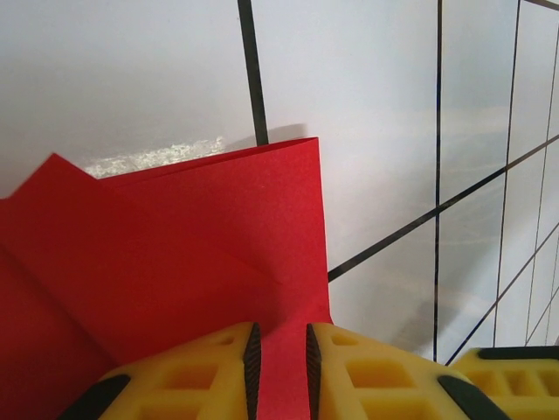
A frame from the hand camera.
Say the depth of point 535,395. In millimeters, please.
119 mm.
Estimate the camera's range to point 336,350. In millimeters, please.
73 mm.
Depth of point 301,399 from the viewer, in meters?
0.112 m.
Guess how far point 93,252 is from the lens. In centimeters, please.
6.5 cm.
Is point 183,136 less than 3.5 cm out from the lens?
No.
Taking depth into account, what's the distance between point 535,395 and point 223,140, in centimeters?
13.6 cm.
